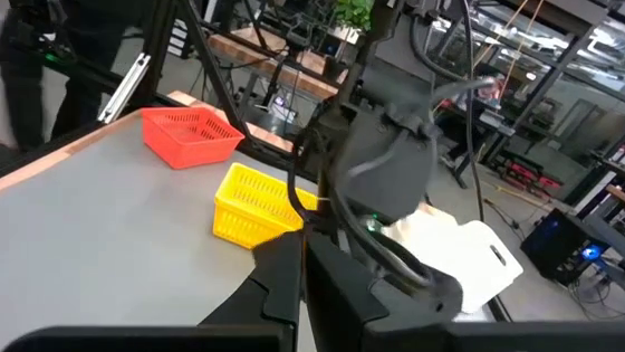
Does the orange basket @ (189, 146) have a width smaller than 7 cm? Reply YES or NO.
NO
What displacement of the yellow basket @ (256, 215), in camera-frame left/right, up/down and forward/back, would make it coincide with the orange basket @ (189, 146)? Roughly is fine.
11 cm left, 10 cm up, 10 cm forward
